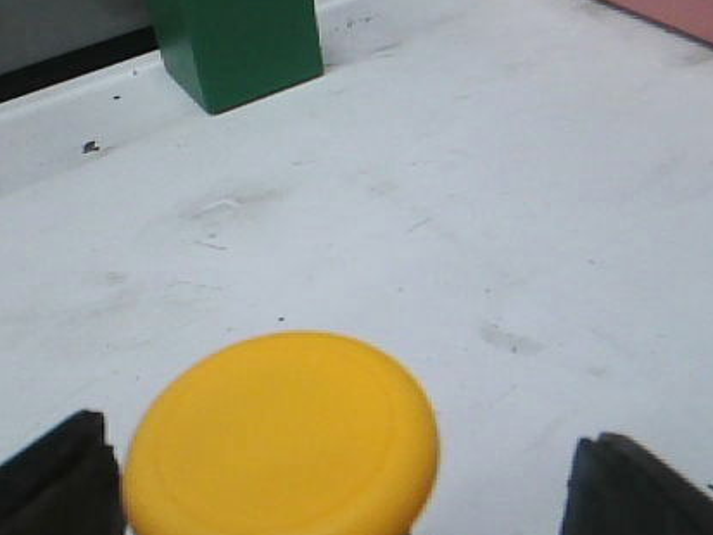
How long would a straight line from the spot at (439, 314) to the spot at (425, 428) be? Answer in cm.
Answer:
12.5 centimeters
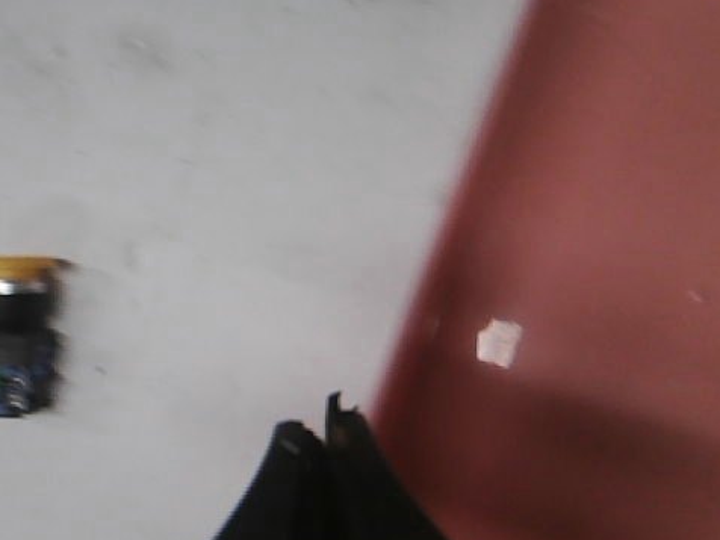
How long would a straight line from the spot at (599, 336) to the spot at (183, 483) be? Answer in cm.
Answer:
20.4 centimeters
